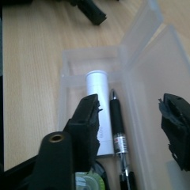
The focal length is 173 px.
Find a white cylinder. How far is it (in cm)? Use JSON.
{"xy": [96, 83], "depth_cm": 18.7}
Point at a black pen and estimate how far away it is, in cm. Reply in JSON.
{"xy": [116, 119], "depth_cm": 17.4}
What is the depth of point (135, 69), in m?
0.221
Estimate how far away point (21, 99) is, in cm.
19.9
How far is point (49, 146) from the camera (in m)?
0.062
